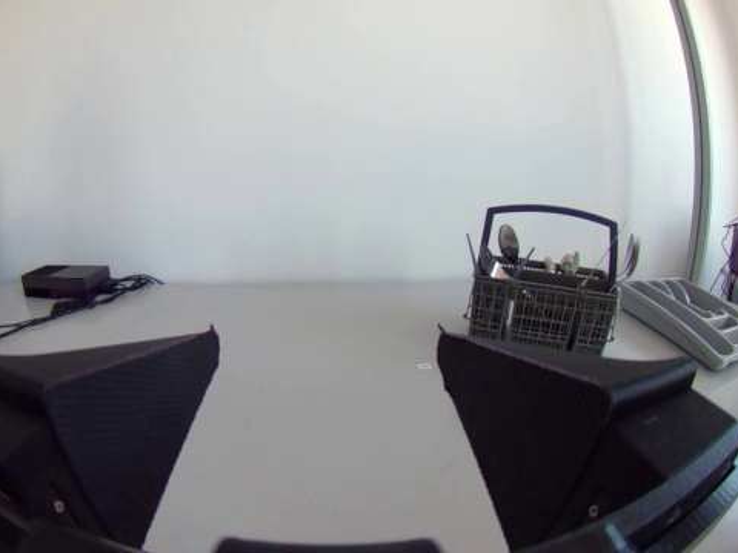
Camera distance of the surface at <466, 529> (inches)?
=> 8.4 in
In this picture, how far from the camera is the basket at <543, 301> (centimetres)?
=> 43.4 cm
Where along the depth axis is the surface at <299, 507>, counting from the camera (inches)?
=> 9.2 in
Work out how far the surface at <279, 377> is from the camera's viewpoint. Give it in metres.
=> 0.425 m
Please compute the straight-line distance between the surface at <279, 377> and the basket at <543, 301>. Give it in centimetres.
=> 36.3 cm
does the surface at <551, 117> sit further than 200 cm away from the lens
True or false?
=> false
